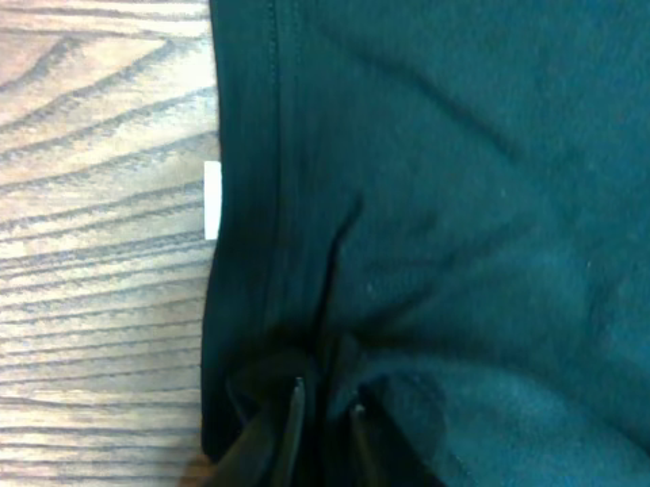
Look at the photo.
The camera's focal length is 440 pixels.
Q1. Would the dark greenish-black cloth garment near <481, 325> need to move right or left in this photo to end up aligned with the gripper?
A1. left

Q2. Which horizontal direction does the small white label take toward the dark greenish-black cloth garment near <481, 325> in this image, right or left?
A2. right

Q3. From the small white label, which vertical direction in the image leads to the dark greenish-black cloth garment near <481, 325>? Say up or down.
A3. down

